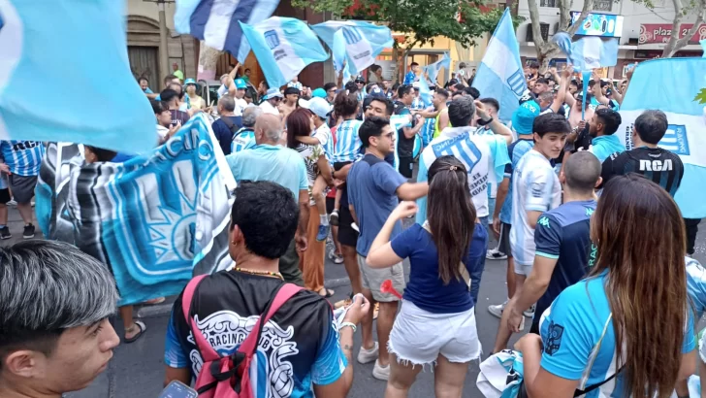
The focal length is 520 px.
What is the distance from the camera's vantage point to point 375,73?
17812mm

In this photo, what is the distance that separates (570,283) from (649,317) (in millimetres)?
1321

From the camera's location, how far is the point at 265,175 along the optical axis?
12.8ft

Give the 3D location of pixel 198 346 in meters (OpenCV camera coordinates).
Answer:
(-0.50, 0.48, 1.68)

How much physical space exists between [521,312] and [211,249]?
195cm

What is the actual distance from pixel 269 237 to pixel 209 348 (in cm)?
41

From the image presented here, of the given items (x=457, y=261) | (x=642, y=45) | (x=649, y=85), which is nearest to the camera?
(x=457, y=261)

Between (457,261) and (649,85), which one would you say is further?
(649,85)

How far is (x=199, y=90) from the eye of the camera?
13.6m

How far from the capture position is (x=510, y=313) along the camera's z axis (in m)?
3.29

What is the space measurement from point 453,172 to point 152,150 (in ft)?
5.08

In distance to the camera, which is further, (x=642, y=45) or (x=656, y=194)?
(x=642, y=45)

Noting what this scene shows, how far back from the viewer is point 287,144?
4938mm

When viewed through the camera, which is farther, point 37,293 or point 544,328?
point 544,328

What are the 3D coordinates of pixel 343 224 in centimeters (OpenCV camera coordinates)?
(-8, 22, 440)

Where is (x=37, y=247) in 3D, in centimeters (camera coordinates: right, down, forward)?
(-73, 11, 120)

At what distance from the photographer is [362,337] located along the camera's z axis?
413 centimetres

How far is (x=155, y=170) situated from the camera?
12.2 ft

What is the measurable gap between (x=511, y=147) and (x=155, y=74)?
18.1 m

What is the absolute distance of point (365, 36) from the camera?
9.20m

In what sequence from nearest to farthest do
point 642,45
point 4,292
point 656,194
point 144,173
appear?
point 4,292
point 656,194
point 144,173
point 642,45

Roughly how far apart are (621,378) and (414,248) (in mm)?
1138

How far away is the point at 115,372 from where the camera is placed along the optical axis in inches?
151
